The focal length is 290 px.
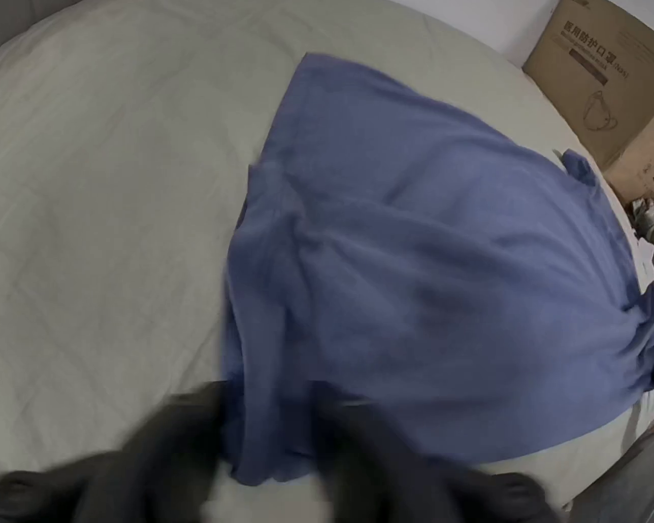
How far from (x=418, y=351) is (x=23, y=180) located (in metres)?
0.311

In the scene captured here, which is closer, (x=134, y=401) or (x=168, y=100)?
(x=134, y=401)

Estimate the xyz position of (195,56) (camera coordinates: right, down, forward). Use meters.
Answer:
(-0.131, -0.226, 0.236)

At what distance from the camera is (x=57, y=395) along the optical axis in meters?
0.093

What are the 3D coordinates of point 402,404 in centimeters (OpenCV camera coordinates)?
(4.7, 8.3, 15.5)

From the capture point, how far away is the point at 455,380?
0.539 ft

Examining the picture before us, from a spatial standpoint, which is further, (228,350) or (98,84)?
(98,84)

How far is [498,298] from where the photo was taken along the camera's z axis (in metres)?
0.194

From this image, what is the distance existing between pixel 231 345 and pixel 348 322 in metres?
0.067

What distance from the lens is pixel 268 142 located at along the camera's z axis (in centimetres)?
20.3

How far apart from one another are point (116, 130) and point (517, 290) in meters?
0.342

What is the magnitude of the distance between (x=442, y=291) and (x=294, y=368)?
110 millimetres

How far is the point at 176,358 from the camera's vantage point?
124 mm

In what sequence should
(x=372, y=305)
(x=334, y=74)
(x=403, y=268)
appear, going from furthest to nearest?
(x=334, y=74) → (x=403, y=268) → (x=372, y=305)

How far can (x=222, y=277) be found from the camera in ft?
0.494

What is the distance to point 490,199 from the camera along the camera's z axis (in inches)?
9.88

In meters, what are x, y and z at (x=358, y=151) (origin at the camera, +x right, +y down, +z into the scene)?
(0.029, -0.093, 0.234)

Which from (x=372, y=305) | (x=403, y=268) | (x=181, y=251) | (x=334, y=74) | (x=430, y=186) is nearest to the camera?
(x=181, y=251)

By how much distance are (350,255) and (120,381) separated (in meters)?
0.153

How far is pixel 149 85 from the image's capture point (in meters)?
0.200

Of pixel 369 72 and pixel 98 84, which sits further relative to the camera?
pixel 369 72

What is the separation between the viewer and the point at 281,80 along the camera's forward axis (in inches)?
9.54

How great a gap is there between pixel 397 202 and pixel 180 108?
0.631 ft
